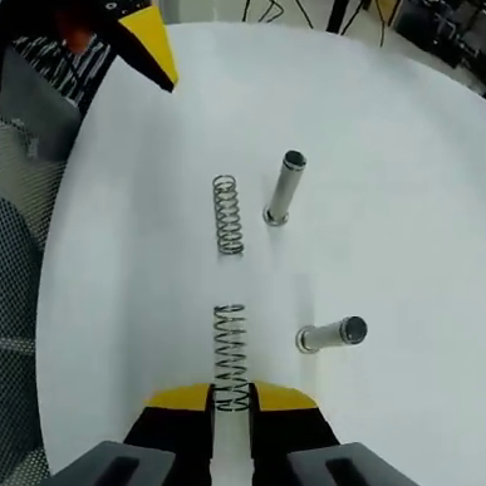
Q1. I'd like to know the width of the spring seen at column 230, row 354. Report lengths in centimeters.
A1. I'd estimate 1.7 centimeters.

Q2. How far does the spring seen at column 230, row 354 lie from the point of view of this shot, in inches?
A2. 5.7 inches or so.

